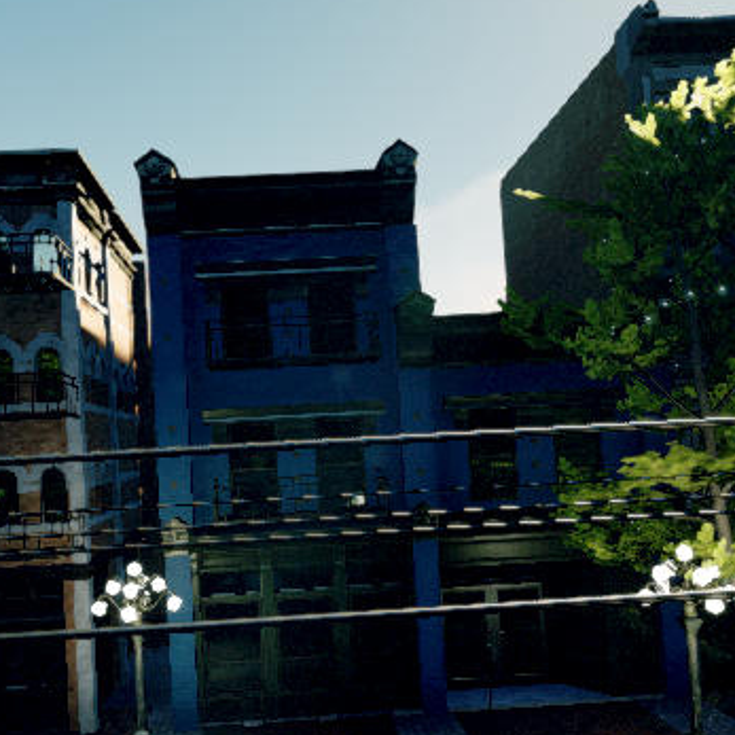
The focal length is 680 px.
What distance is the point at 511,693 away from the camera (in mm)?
14232

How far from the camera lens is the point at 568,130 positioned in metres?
19.3

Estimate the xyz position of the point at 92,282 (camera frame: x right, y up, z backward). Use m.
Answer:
(-6.55, 1.98, -15.64)

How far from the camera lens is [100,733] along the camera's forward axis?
12552mm

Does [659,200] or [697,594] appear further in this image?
[659,200]

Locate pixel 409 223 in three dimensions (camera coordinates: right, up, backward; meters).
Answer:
(0.80, 2.93, -14.56)

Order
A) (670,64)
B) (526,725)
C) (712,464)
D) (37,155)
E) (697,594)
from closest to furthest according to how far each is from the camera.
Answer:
(697,594)
(712,464)
(526,725)
(37,155)
(670,64)

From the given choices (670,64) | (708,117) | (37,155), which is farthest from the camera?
(670,64)

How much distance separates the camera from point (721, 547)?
10.3 m

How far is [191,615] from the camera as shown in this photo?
42.2ft

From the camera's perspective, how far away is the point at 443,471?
1425 cm

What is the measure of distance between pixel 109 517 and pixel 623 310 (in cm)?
1177

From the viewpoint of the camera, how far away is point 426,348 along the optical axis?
14.0m

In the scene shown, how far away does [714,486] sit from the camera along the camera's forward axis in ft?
37.0

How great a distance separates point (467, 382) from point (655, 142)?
557cm

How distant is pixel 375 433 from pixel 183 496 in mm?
4161

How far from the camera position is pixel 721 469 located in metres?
10.1

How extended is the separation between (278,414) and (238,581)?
3.53 m

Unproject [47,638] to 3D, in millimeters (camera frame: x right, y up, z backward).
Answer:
(-990, -839, -1937)

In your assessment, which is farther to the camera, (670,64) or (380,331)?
(670,64)

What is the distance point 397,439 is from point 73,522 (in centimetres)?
1283

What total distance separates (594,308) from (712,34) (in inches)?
355

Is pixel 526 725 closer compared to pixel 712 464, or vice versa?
pixel 712 464
